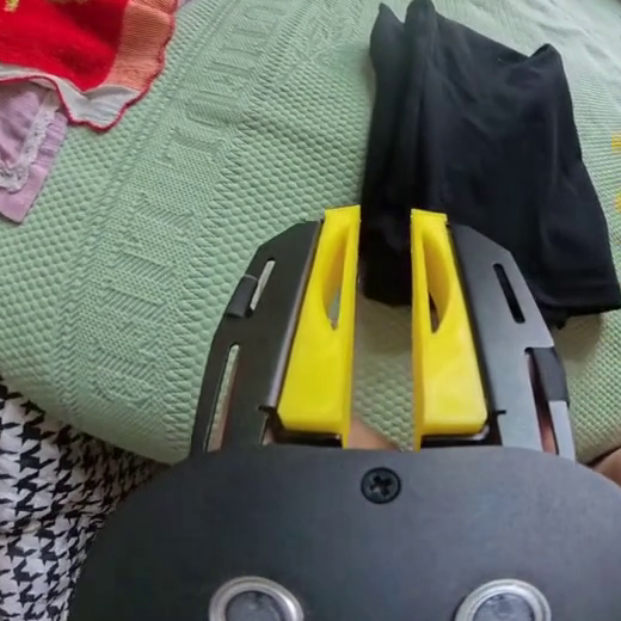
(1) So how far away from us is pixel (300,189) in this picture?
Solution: ~252 mm
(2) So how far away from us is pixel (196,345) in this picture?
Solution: ~224 mm
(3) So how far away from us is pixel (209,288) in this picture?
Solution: ~231 mm
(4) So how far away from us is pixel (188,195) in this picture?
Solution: ~238 mm
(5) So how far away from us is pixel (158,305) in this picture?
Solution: ~222 mm
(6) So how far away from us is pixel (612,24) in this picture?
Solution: ~477 mm
